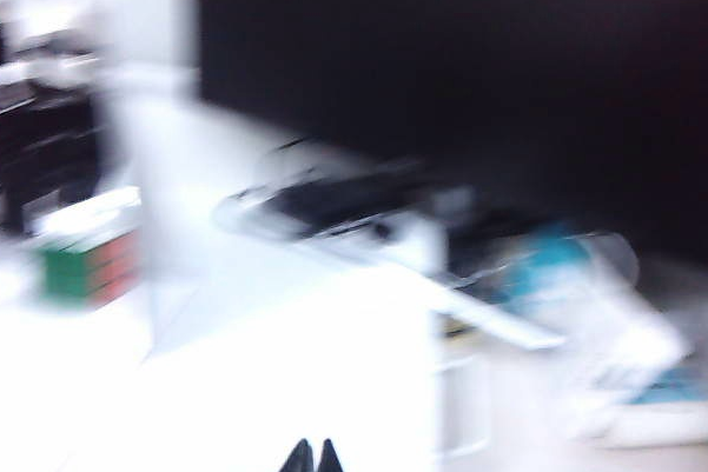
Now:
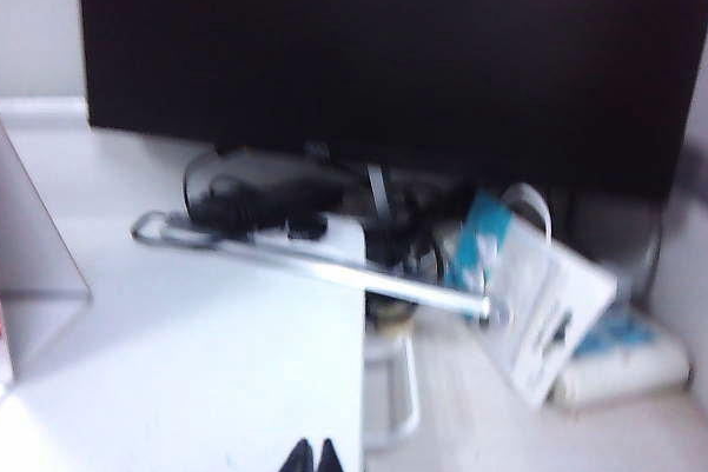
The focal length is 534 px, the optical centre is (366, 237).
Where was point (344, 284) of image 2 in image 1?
[418, 296]
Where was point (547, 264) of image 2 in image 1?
[610, 307]
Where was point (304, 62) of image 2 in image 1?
[408, 84]
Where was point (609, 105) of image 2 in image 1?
[701, 178]
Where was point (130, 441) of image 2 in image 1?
[240, 430]
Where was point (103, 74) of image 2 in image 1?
[213, 58]
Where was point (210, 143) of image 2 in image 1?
[306, 138]
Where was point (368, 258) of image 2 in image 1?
[439, 266]
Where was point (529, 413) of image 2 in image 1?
[572, 442]
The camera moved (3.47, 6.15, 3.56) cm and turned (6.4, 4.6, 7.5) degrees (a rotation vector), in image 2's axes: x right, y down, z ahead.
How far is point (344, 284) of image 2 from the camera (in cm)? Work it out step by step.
In image 1: (418, 296)
Lens distortion: small
Corrected for the turn = (418, 296) rotated by (-6.4, -4.6, -7.5) degrees = (387, 352)
Shift in y = 352 - 284 = 68 px
Pixels from centre = 352 - 237 = 115 px
Depth = (focal length × move down - pixels from centre × move ahead) / shift = (534 × 6.15 - 115 × 3.56) / 68 = (3284.1 - 409.4) / 68 = 2874.7 / 68 = 42.3 cm
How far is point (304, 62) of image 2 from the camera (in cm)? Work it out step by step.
In image 1: (408, 84)
Lens distortion: small
Corrected for the turn = (408, 84) rotated by (-6.4, -4.6, -7.5) degrees = (349, 146)
Shift in y = 146 - 62 = 84 px
Pixels from centre = 146 - 237 = -91 px
Depth = (focal length × move down - pixels from centre × move ahead) / shift = (534 × 6.15 - (-91) × 3.56) / 84 = (3284.1 - (-323.96)) / 84 = 3608.06 / 84 = 43.0 cm
